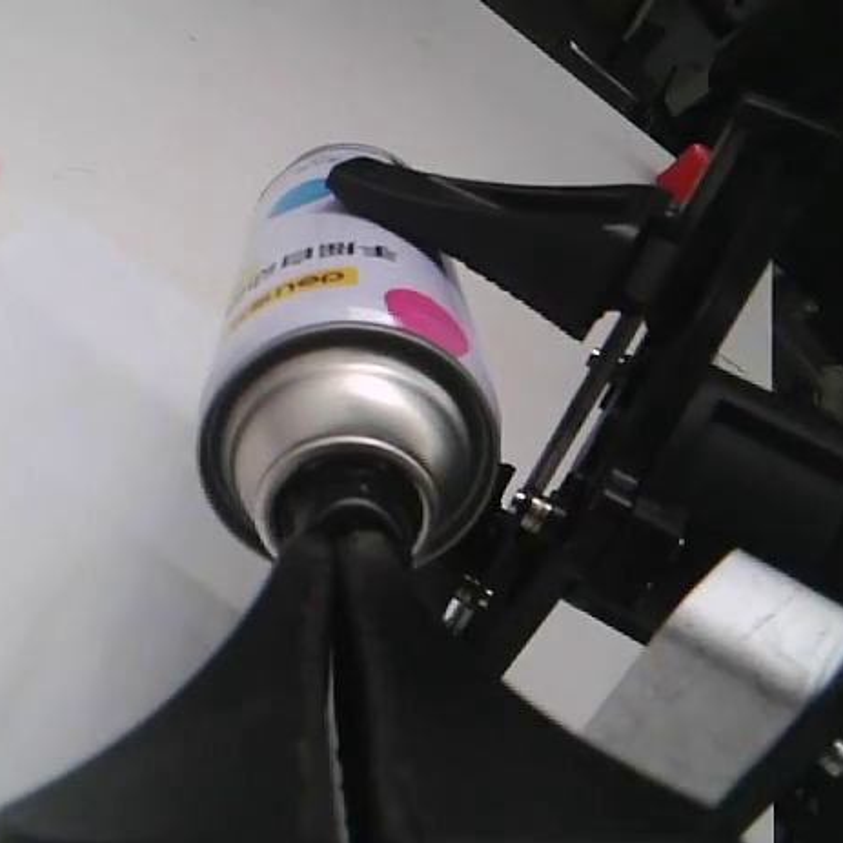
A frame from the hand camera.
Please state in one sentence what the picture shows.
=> The picture shows black robotic grippers handling a white-labelled metal can above a pale surface.
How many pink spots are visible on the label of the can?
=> There is one pink spot visible on the label.
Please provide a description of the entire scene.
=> A metal can with a white label bearing blue and pink spots lies on a pale surface, with black gripper fingers at its near end. Another black gripper finger reaches over the can from the right, where dark mechanical parts are visible. A small red object appears near the upper right.
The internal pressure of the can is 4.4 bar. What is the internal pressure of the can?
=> The internal pressure of the can is 4.4 bar.
Need to align with the can at (355, 374): what's my horizontal and vertical correction? Answer in a sentence.
=> Jog 0.3 cm to the right and 2.5 cm up.
Along the approach axis only, how far from the fingertips to the can at (355, 374)? Tell me briefly.
=> About 3.5 cm, forward only.
